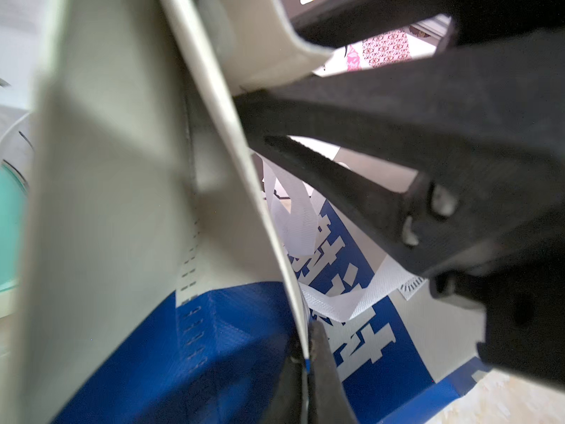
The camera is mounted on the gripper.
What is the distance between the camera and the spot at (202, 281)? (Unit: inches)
3.8

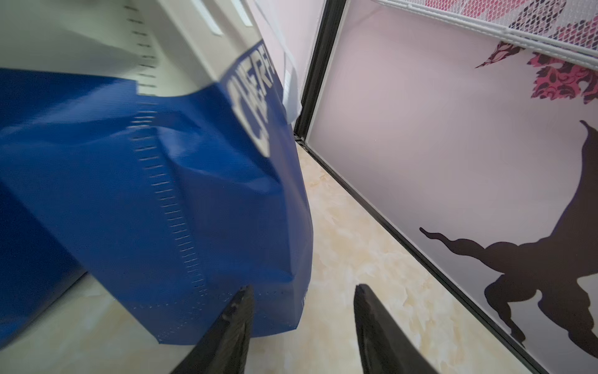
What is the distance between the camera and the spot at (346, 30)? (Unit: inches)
17.8

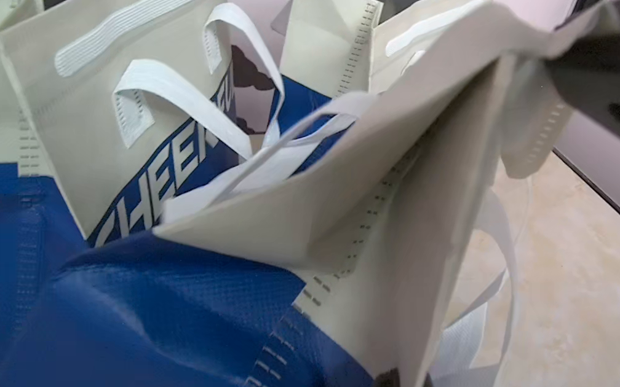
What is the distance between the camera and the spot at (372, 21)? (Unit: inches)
10.6

